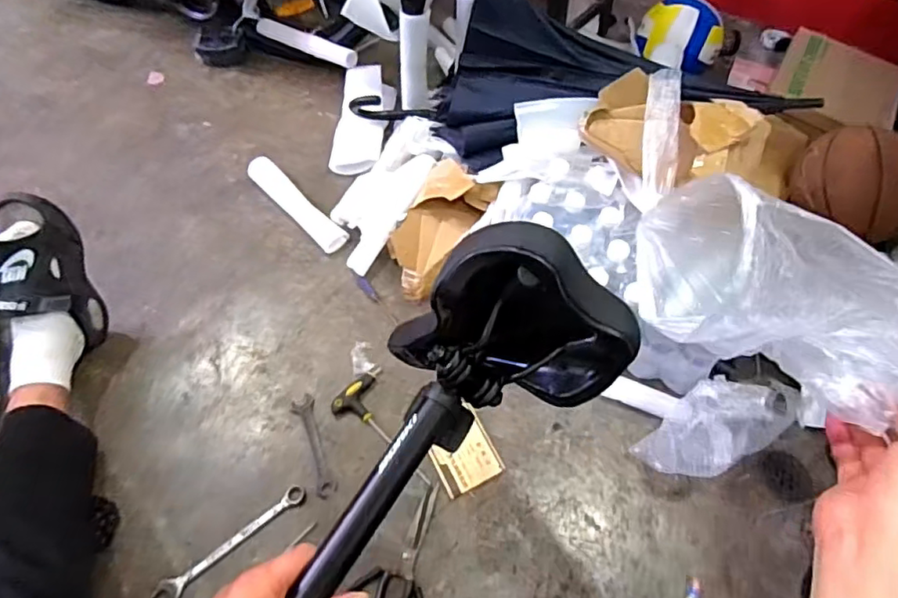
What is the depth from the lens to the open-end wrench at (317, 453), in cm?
89.8
